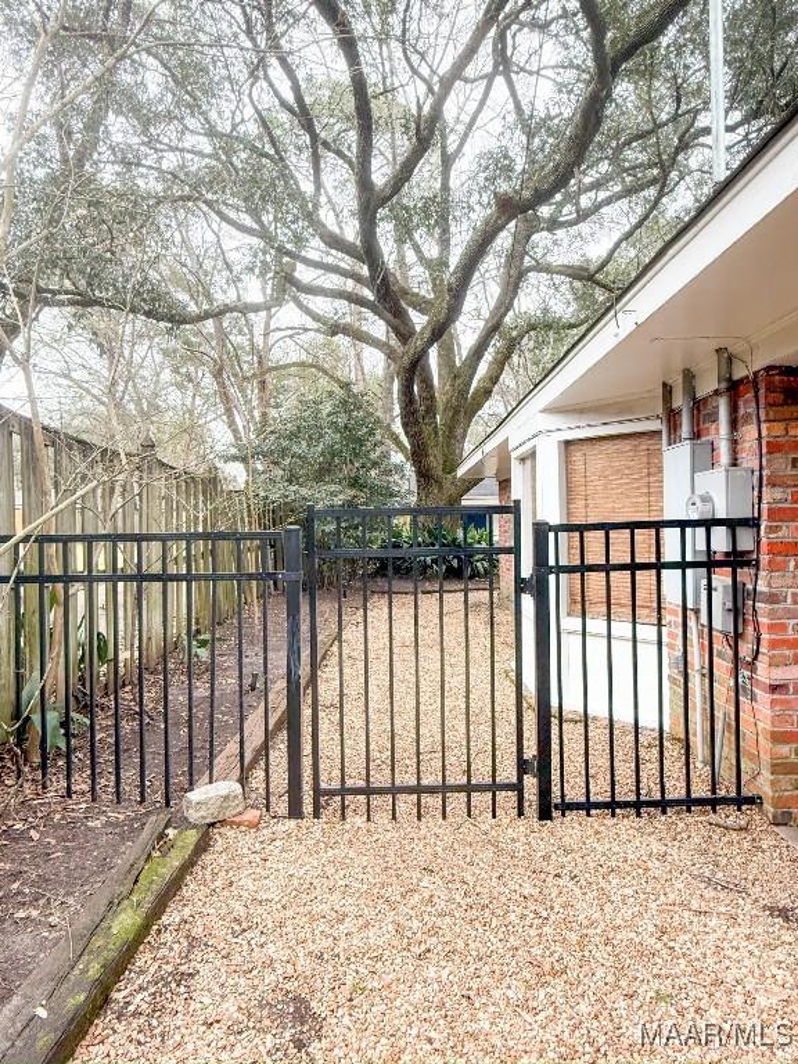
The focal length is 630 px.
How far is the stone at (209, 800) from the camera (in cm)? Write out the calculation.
Edges: (182, 810), (244, 795)
True size ≈ 29.2 cm
Apparent size = sqrt((244 - 182)^2 + (810 - 795)^2) = 64 px
Depth = focal length * true size / apparent size = 630 * 29.2 / 64 = 287.4 cm
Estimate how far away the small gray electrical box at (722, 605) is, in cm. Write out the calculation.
Edges: (722, 576), (722, 634)
True size ≈ 29.7 cm
Apparent size = 634 - 576 = 58 px
Depth = focal length * true size / apparent size = 630 * 29.7 / 58 = 322.6 cm
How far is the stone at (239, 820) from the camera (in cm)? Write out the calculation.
Edges: (223, 820), (260, 824)
True size ≈ 17.3 cm
Apparent size = sqrt((260 - 223)^2 + (824 - 820)^2) = 37 px
Depth = focal length * true size / apparent size = 630 * 17.3 / 37 = 294.6 cm
